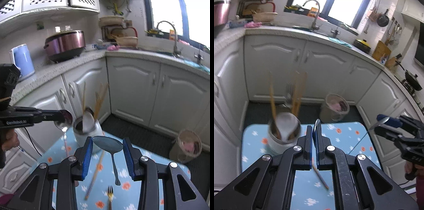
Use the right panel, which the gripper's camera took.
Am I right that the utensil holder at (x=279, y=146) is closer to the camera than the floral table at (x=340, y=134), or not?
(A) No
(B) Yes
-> B
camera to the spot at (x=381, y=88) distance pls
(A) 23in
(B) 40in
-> B
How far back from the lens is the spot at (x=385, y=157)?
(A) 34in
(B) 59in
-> A
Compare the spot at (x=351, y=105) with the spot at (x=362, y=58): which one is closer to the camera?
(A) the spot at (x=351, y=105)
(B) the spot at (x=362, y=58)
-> B
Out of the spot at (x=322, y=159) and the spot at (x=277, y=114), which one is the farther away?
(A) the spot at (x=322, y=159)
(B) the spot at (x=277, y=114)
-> B
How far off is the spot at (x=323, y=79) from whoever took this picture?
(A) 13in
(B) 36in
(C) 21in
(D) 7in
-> B
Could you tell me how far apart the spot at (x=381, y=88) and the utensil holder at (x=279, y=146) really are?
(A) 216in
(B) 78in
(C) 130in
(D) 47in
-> D
